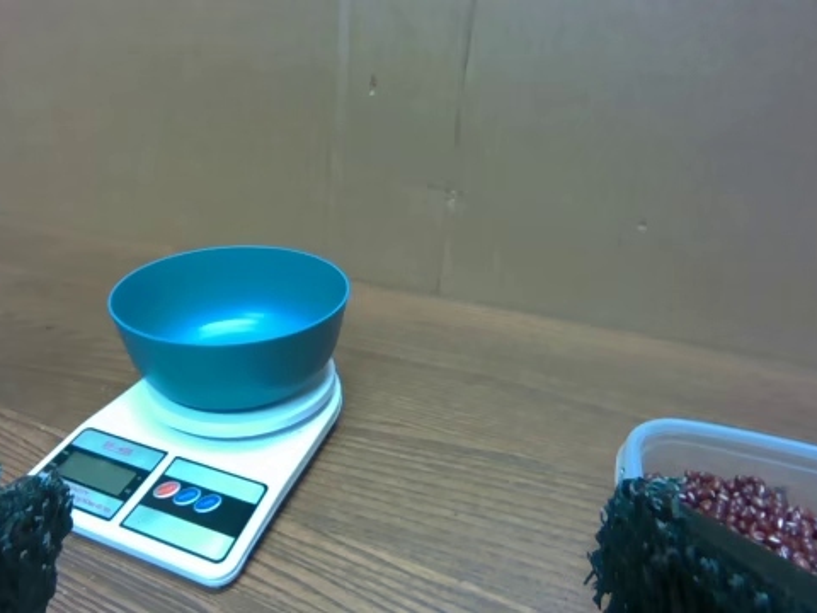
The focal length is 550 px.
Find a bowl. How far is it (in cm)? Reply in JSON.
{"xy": [227, 312], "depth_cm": 47.5}
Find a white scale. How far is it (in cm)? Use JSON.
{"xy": [181, 474], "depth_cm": 34.1}
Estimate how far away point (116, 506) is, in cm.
32.2
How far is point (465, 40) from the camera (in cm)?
54.4
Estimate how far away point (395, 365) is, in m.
0.507
